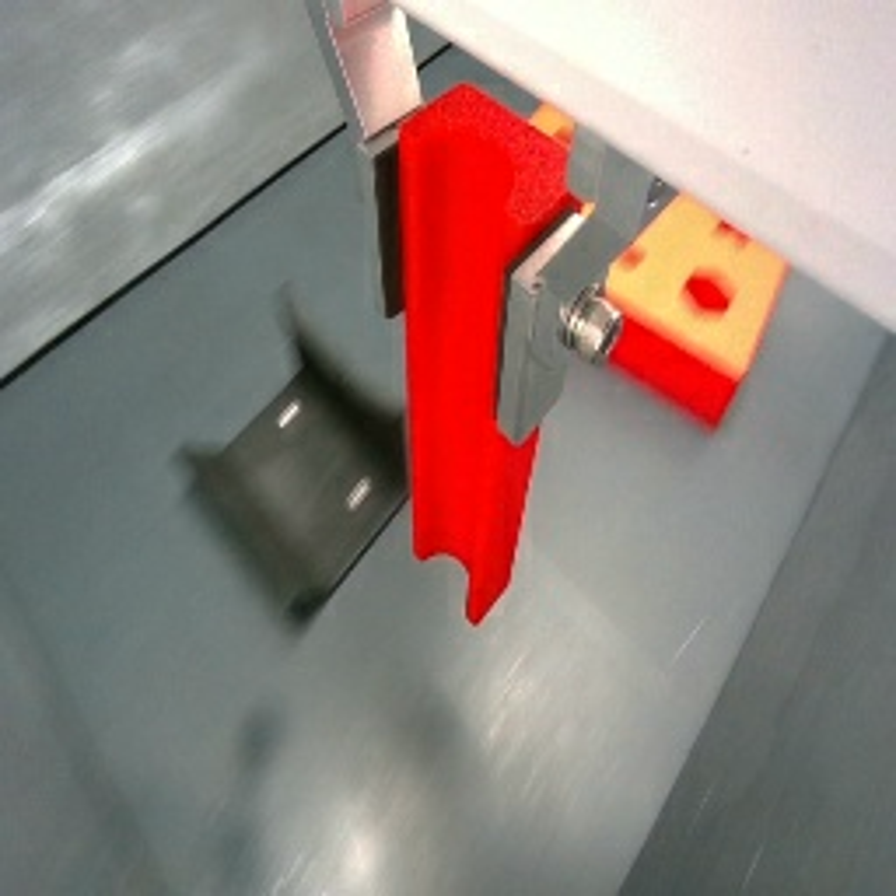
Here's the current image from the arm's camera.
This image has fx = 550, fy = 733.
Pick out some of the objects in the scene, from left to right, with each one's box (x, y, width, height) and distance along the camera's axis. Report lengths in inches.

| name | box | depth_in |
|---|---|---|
| black metal bracket | [186, 315, 220, 305] | 15.1 |
| orange block with holes | [606, 196, 182, 231] | 16.0 |

